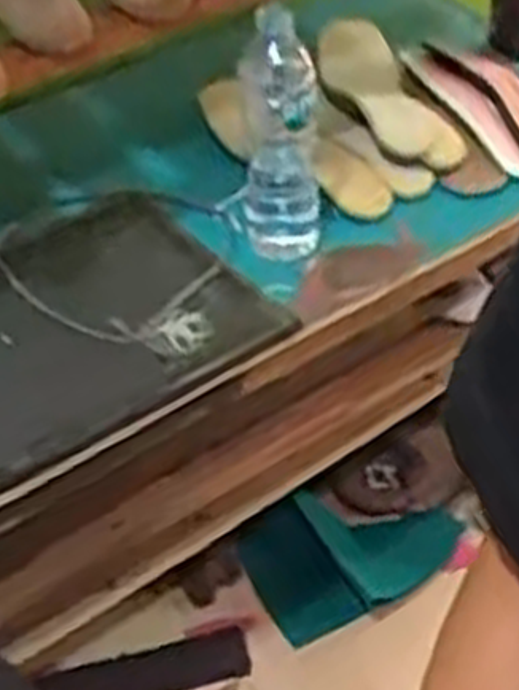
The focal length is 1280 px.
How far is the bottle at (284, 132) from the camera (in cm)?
112.2
